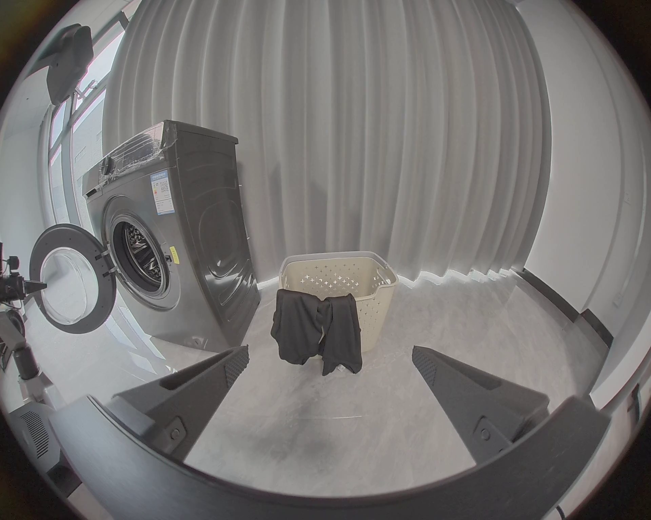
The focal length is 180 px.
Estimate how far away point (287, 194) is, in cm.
85.8
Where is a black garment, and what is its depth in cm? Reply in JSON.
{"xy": [308, 327], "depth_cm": 50.1}
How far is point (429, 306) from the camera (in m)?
0.907
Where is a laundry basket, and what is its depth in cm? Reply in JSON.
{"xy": [360, 273], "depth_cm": 76.0}
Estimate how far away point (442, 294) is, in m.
1.002
